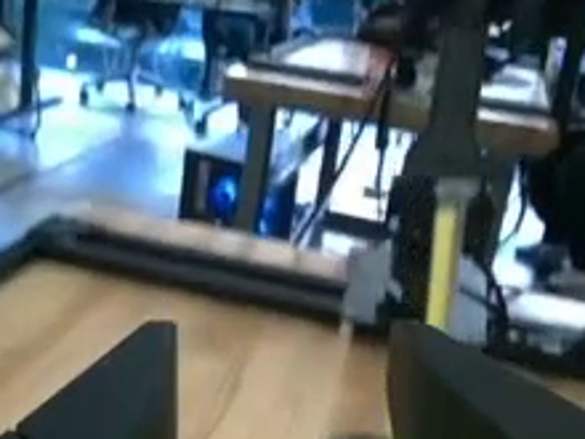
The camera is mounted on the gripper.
What distance is the spot at pixel x=551, y=384 from the camera at, in mm? -> 742 mm
What distance separates the spot at pixel x=562, y=25 from the camera, in mm? -> 438 mm
What's the z-distance of the spot at pixel x=163, y=286 from the camera, in mm? -> 818 mm
Please report the distance between the lens and the spot at pixel x=102, y=435. Answer in mm. -> 73 mm
